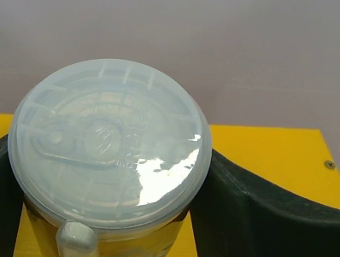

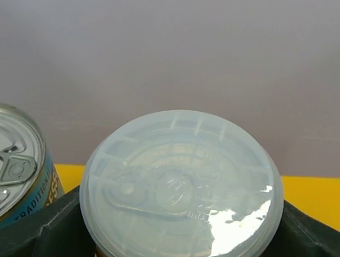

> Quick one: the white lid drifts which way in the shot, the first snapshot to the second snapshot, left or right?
Right.
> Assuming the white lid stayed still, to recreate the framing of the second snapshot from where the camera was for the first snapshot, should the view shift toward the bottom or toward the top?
Toward the top.
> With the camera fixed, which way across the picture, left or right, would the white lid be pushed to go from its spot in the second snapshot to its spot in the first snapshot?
Left.
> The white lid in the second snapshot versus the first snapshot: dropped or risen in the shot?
Dropped.
